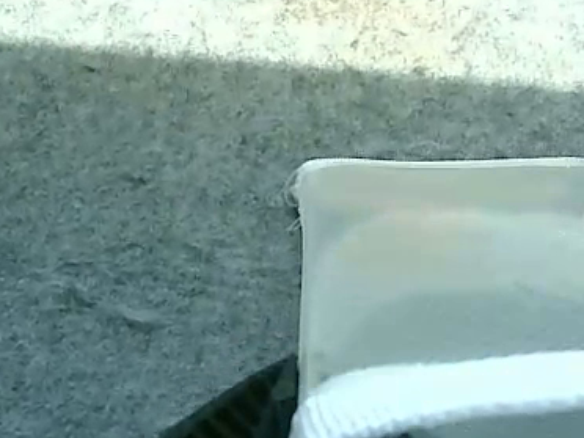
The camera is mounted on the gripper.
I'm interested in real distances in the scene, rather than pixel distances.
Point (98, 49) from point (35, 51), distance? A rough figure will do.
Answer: Roughly 3 centimeters in a straight line.
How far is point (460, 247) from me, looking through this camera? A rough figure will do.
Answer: 28 centimeters, roughly.
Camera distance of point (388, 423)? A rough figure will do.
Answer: Depth: 10 centimeters.
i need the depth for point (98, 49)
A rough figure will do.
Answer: The camera is 31 centimeters from point (98, 49).
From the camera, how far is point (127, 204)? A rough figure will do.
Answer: Around 29 centimeters.
